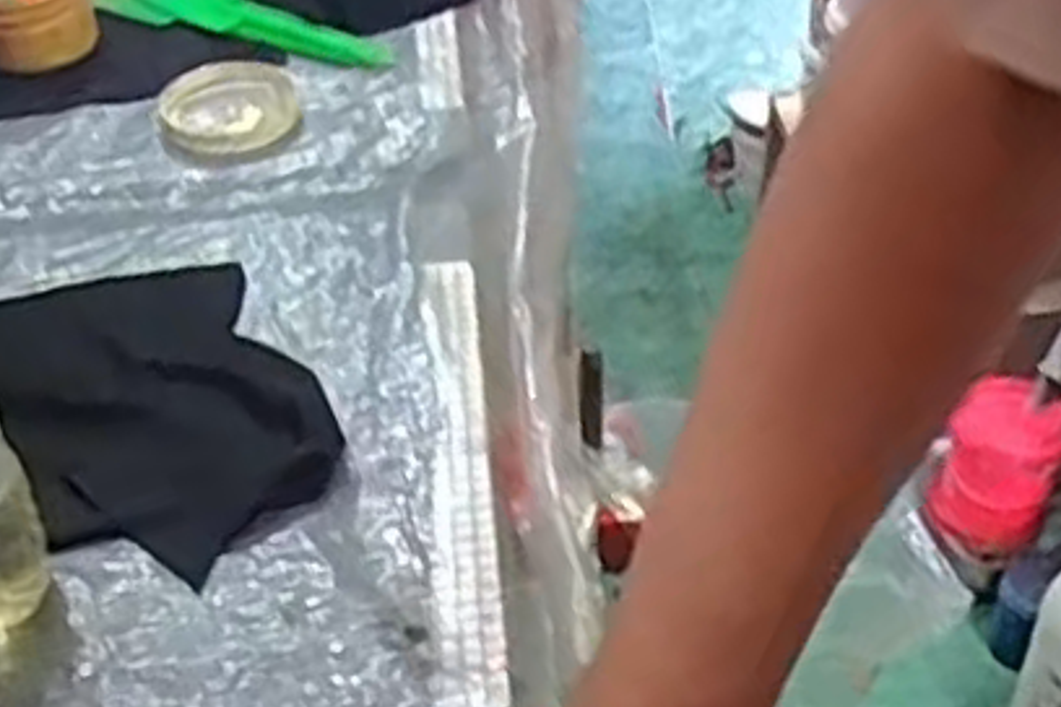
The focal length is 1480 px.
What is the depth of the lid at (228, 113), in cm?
100.4
